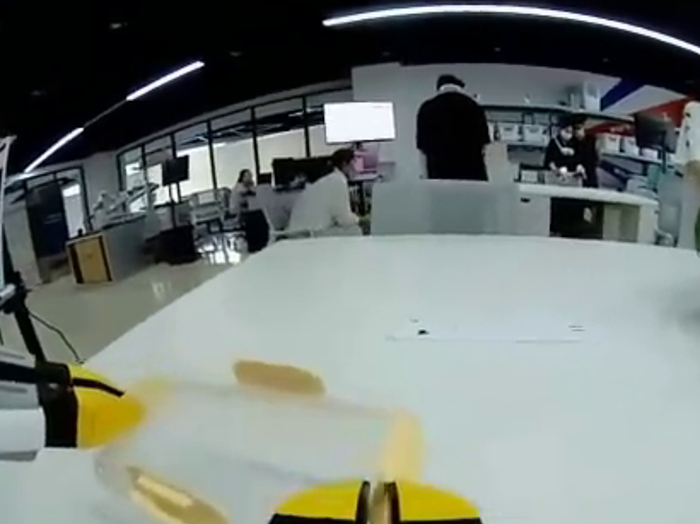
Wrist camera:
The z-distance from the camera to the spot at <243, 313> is 0.57m.
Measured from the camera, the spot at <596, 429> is 0.23m away.
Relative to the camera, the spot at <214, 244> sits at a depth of 4.32m.
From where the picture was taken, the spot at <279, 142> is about 4.58m away.
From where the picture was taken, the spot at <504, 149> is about 2.46m away.
